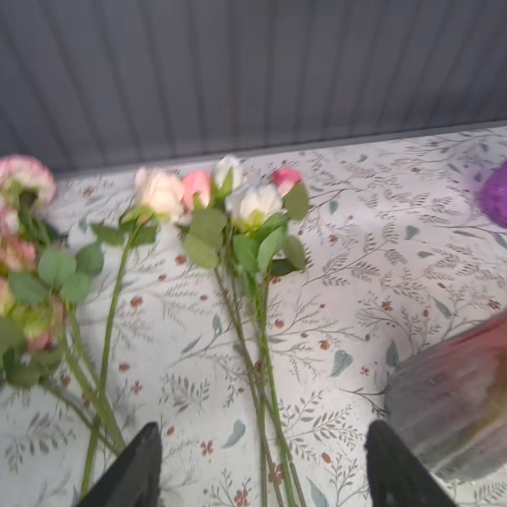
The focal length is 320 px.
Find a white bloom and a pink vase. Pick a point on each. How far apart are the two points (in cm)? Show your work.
White bloom: pixel (160, 188), depth ≈ 43.4 cm
Pink vase: pixel (486, 392), depth ≈ 20.5 cm
Offset across the image ≈ 33.0 cm
Depth offset = 43.4 − 20.5 = 22.9 cm
Straight-line distance = √(offset across the image² + depth offset²) = √(33.0² + 22.9²) = 40.2 cm
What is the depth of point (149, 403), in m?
0.322
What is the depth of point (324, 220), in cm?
47.6
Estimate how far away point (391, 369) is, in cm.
35.2
